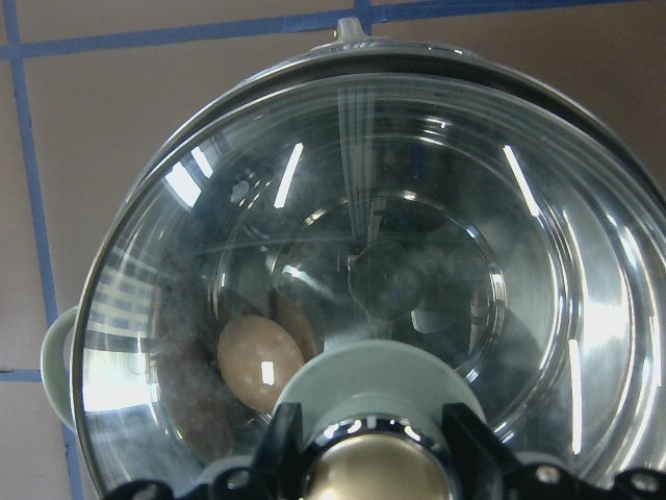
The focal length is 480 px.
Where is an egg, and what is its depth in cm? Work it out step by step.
Pixel: (260, 356)
Edges: (233, 391), (278, 324)
Apparent size = √((278 − 233)² + (391 − 324)²) = 81 px
Actual size ≈ 4.2 cm
Distance from the camera = focal length × actual size ÷ apparent size = 480 × 4.2 ÷ 81 = 24.9 cm
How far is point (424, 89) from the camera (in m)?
0.177
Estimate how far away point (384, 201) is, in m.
0.270
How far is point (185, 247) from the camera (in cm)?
22.4
